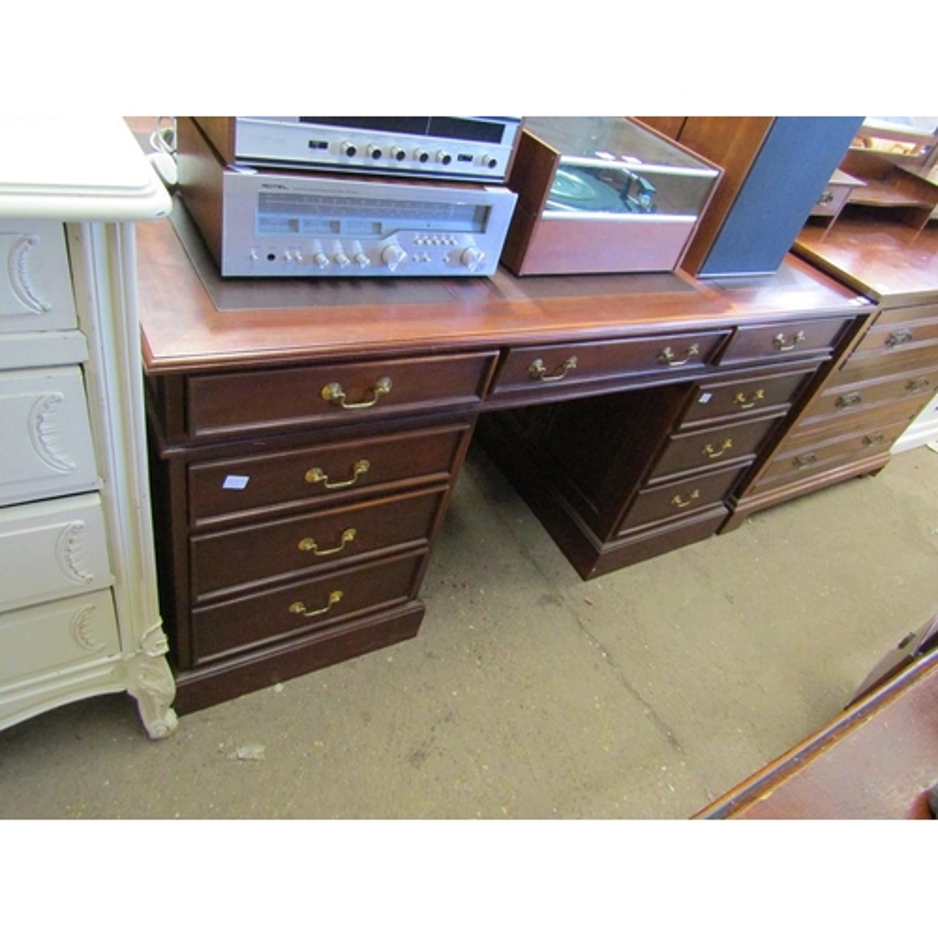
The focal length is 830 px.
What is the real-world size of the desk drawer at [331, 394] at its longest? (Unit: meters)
0.49
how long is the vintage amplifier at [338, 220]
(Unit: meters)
0.52
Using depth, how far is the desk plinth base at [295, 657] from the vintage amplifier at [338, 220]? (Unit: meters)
0.95
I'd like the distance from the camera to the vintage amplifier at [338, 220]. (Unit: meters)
1.35
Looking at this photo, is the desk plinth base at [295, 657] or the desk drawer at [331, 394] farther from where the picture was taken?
desk plinth base
